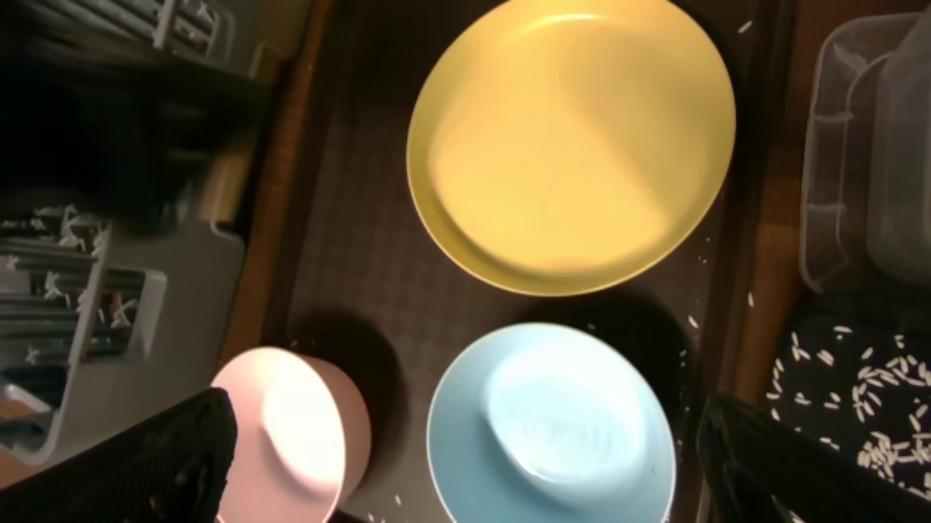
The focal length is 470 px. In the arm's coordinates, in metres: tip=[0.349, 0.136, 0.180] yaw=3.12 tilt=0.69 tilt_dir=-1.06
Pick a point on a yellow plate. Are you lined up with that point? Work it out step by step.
Yellow plate: pixel (570, 138)
Spot straight below the gripper: (588, 370)
Offset right in the image ≈ -0.006 m
Offset up in the image ≈ 0.135 m
Image right, in the arm's axes = (cos(yaw), sin(yaw)) = (cos(3.12), sin(3.12)) = (-1.000, 0.022)
Image up, in the arm's axes = (-sin(yaw), cos(yaw)) = (-0.022, -1.000)
Move = offset right · image right + offset up · image up = -0.006 · (-1.000, 0.022) + 0.135 · (-0.022, -1.000) = (0.003, -0.135) m
Target = tip + move = (0.349, 0.136) + (0.003, -0.135) = (0.352, 0.001) m
Distance to move = √(0.003² + (-0.135)²) = 0.135 m
Lined up (within 0.02 m)? 0.135 ≥ 0.02, so no
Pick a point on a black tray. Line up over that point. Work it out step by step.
Black tray: pixel (389, 311)
Spot straight below the gripper: (588, 370)
Offset right in the image ≈ -0.131 m
Offset up in the image ≈ 0.034 m
Image right, in the arm's axes = (cos(yaw), sin(yaw)) = (cos(3.12), sin(3.12)) = (-1.000, 0.022)
Image up, in the arm's axes = (-sin(yaw), cos(yaw)) = (-0.022, -1.000)
Move = offset right · image right + offset up · image up = -0.131 · (-1.000, 0.022) + 0.034 · (-0.022, -1.000) = (0.130, -0.037) m
Target = tip + move = (0.349, 0.136) + (0.130, -0.037) = (0.479, 0.099) m
Distance to move = √(0.130² + (-0.037)²) = 0.135 m
Lined up before moving (within 0.02 m)? 0.135 ≥ 0.02, so no
